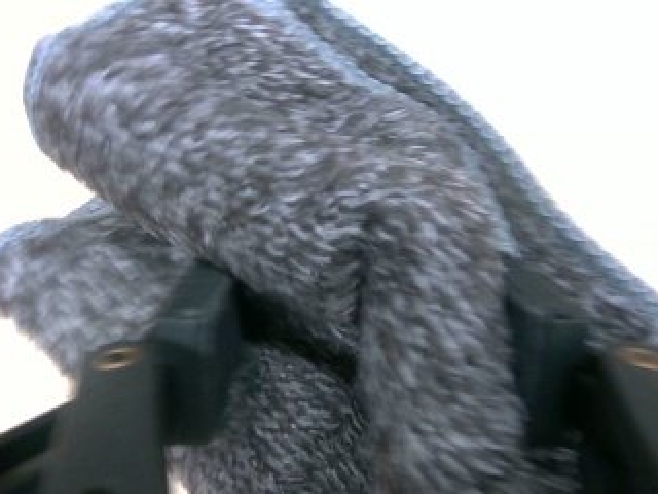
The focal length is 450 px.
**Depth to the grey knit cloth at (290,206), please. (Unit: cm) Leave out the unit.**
8.3

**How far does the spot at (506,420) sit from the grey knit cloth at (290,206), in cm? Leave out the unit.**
5.3

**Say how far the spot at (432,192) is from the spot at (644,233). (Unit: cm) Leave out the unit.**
7.2

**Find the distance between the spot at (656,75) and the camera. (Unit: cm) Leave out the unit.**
12.9

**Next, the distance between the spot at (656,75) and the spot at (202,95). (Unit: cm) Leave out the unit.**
12.7

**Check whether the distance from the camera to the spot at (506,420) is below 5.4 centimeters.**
No.

